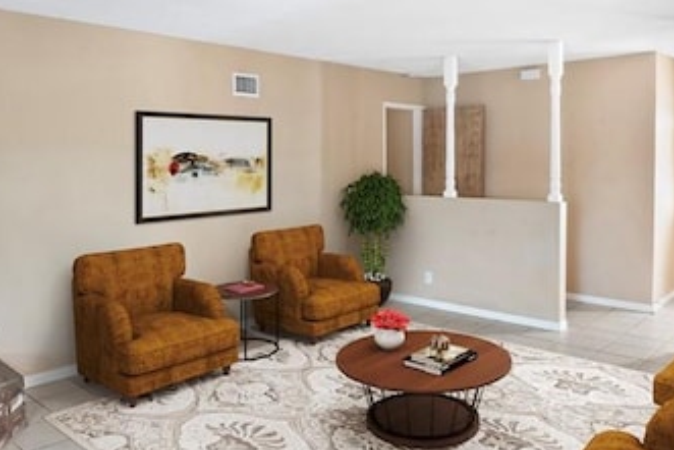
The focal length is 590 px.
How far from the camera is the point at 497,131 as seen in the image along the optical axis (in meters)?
7.11

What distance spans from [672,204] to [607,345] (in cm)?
218

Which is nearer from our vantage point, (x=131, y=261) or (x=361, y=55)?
(x=131, y=261)

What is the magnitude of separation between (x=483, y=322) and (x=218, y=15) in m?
3.83

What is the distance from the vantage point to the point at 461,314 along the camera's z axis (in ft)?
20.6

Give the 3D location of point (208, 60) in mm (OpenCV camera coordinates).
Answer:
(-1151, -1473, 5025)

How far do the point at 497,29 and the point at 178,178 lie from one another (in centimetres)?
290

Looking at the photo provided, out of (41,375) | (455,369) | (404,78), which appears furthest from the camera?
(404,78)

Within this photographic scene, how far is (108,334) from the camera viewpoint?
12.5ft

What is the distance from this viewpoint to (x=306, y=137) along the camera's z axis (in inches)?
238

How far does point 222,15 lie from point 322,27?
2.78ft

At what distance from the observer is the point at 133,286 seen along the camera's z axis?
4332 mm

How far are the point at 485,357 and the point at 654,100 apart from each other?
3.84 meters

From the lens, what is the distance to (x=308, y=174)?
611 cm

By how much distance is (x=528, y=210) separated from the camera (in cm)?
582

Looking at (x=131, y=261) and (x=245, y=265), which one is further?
(x=245, y=265)

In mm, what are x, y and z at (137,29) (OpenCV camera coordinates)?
(-1592, -1557, 4419)

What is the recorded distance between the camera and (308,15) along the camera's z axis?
409 centimetres

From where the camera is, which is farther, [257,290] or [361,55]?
[361,55]

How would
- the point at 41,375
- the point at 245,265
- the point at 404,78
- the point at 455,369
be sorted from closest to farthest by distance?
1. the point at 455,369
2. the point at 41,375
3. the point at 245,265
4. the point at 404,78

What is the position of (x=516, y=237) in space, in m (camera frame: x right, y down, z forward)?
(1.70, 0.09, 5.91)

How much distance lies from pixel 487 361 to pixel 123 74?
3.32 m

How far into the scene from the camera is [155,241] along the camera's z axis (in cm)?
480
